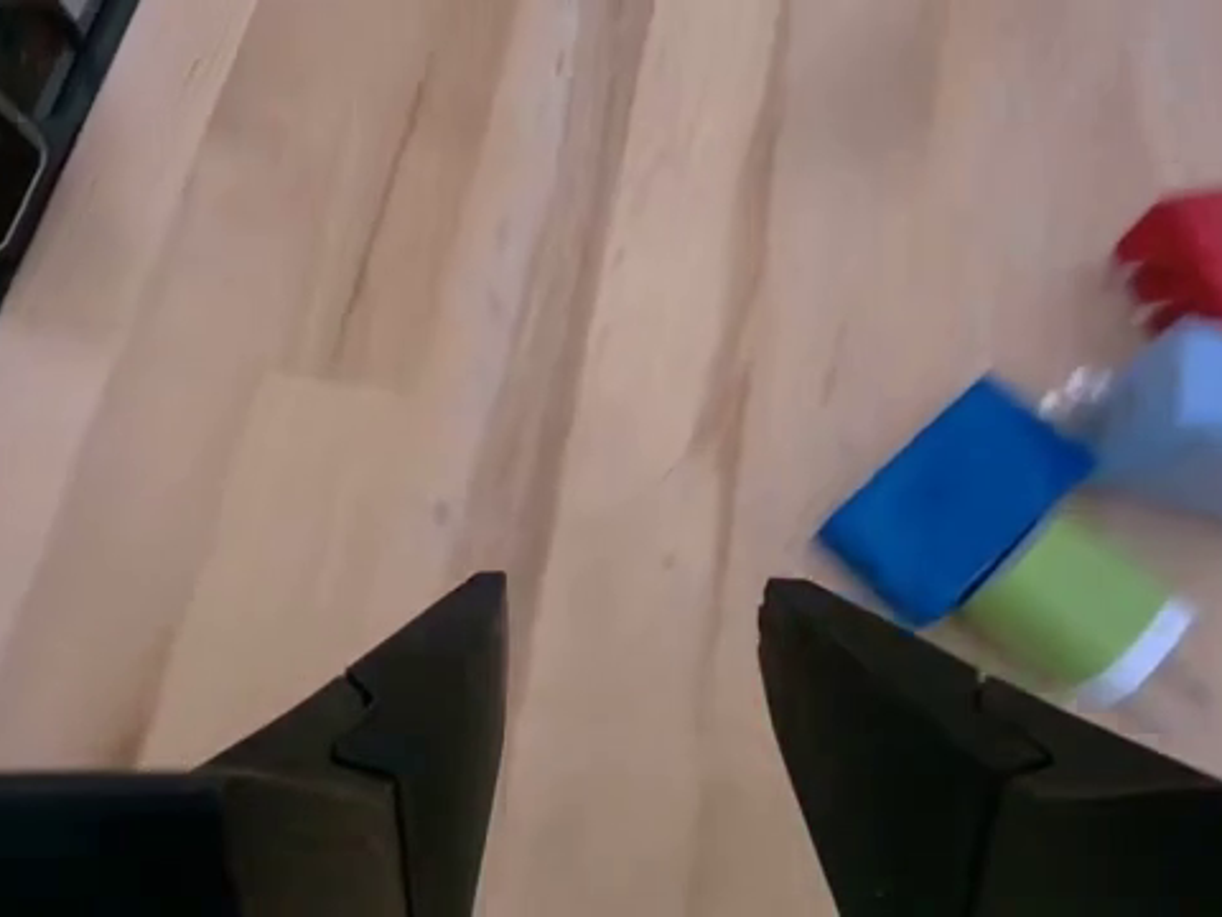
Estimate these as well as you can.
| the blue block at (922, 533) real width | 34 millimetres. |
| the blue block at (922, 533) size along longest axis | 60 millimetres. |
